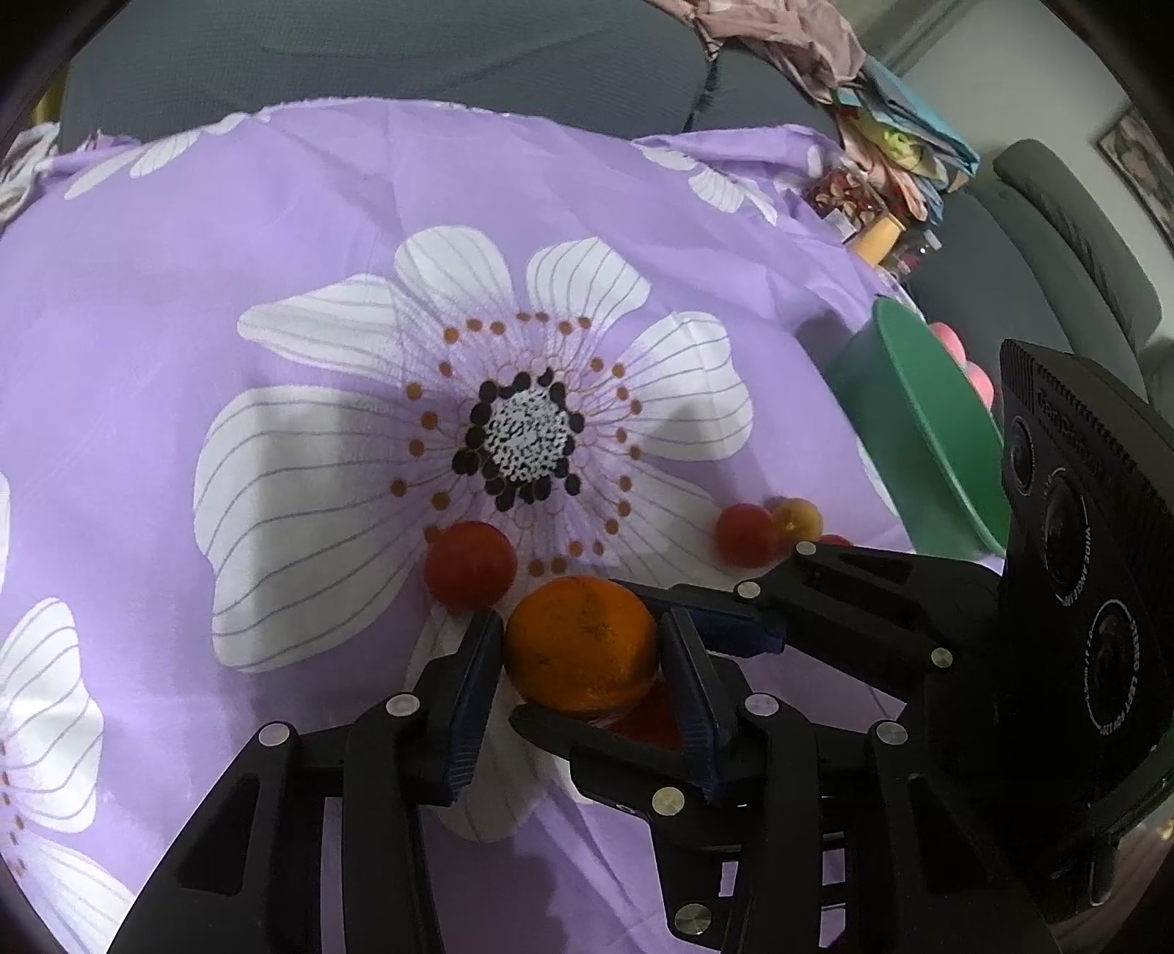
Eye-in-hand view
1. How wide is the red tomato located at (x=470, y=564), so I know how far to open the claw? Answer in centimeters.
2.6 cm
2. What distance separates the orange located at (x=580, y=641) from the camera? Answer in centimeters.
10.4 cm
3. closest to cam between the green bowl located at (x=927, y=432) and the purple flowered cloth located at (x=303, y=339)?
The purple flowered cloth
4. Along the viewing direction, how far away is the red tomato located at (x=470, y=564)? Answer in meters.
0.125 m
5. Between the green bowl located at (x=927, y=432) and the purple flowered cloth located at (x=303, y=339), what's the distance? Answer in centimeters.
27.3 cm
